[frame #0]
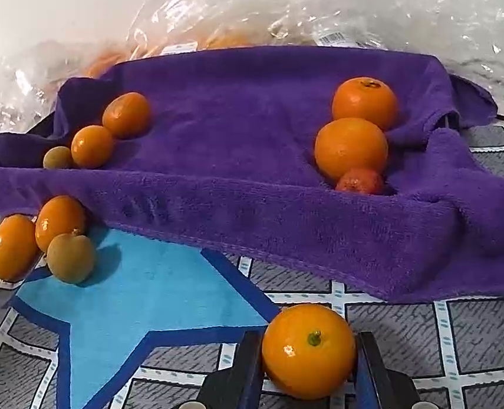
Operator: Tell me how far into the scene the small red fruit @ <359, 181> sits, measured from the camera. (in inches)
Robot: 6.3 in.
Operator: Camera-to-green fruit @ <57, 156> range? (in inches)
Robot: Its depth is about 9.9 in.
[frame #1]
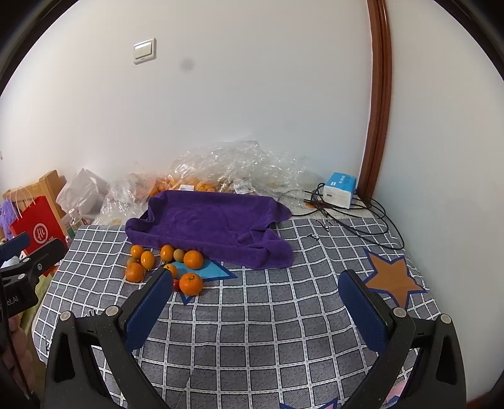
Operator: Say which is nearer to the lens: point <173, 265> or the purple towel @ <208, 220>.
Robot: Point <173, 265> is the nearer one.
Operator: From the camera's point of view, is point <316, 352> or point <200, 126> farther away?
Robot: It's point <200, 126>.
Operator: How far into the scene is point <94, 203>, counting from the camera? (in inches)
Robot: Its depth is about 22.7 in.
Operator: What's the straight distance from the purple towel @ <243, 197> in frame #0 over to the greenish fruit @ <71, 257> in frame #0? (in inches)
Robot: Roughly 3.8 in.
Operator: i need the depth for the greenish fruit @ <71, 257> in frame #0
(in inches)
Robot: Around 6.6 in.
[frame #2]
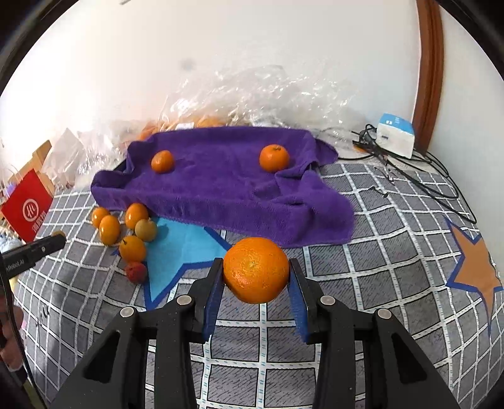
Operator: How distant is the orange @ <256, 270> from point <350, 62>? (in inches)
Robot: ~20.6 in
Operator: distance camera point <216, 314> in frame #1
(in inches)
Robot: Point <216, 314> in frame #1 sits about 11.0 in away.
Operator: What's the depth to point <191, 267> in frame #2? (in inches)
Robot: Roughly 7.1 in from the viewpoint.
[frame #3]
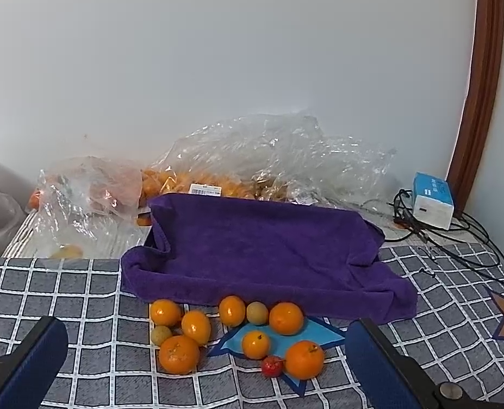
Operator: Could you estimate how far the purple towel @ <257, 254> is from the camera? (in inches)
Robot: I'd estimate 18.9 in.
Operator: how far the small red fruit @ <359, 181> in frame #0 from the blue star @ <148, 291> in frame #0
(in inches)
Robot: Straight line: 4.4 in.
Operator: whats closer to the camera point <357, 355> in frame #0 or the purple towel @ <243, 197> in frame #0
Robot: Point <357, 355> in frame #0, it seems.
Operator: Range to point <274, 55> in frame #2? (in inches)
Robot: Around 13.6 in.
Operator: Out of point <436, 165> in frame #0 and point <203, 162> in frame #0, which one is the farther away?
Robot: Point <203, 162> in frame #0 lies farther out.
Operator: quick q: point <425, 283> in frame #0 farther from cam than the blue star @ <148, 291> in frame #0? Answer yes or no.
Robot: No
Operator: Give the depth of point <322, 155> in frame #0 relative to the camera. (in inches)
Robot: The camera is 7.3 in from point <322, 155> in frame #0.
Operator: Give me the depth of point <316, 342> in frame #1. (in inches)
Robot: Close to 9.3 in.
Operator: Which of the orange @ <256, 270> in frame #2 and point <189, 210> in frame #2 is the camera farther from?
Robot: The more distant is point <189, 210> in frame #2.
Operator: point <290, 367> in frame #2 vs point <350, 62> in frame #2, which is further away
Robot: Looks like point <350, 62> in frame #2.
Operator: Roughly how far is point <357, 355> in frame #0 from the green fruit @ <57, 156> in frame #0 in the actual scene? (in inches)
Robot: ~10.0 in
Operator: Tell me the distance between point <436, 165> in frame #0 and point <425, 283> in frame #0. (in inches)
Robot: roughly 2.2 in
